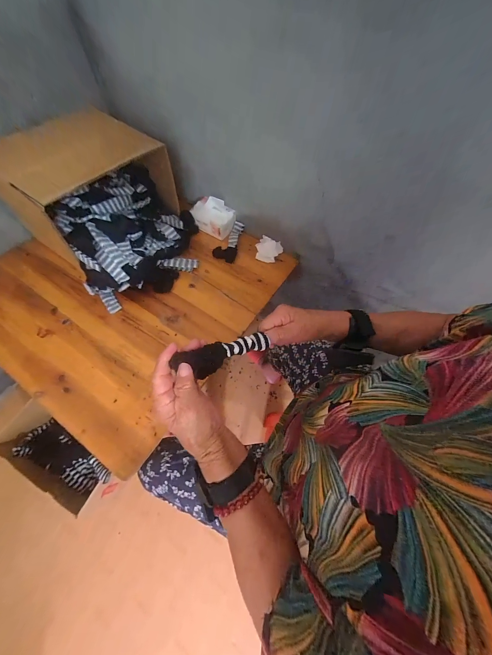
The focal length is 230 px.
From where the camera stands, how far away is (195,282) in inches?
27.81

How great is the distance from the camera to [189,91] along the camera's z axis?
651 millimetres

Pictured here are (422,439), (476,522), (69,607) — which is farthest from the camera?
(69,607)

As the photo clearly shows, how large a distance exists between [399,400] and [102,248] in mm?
694

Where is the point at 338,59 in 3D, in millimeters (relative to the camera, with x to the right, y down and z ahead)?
(99, -286, 250)

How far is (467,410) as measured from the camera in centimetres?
17.8

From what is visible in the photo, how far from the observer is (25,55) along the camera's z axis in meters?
0.524

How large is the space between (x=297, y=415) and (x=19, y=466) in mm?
847

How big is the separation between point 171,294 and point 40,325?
335 mm

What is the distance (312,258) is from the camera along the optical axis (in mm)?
754

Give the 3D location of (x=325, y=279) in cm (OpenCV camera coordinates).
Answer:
(26.3, -15.8, 77.8)

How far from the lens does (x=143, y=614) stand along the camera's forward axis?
70.6 centimetres

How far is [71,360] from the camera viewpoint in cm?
57.2

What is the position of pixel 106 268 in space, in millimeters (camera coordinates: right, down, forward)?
(-366, -156, 613)

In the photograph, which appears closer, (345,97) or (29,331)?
(345,97)

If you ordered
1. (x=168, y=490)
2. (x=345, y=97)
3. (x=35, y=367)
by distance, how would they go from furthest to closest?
(x=35, y=367) > (x=168, y=490) > (x=345, y=97)

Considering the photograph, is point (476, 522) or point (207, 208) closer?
point (476, 522)

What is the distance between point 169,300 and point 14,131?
550 millimetres

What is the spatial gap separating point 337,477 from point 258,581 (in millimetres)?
131

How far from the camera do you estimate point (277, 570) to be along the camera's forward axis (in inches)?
9.01

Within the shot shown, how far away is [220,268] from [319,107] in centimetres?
46.6

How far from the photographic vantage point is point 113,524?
2.563ft

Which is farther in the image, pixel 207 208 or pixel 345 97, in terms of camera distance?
pixel 207 208
